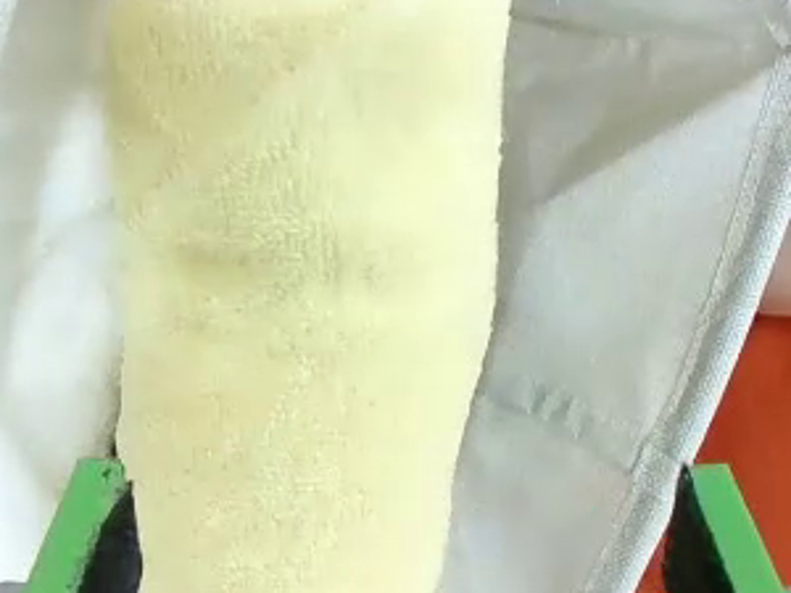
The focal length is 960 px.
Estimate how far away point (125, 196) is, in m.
0.18
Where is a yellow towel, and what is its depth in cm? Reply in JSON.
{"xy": [293, 278], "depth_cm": 17.3}
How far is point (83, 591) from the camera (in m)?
0.11
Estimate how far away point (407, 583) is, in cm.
21.2
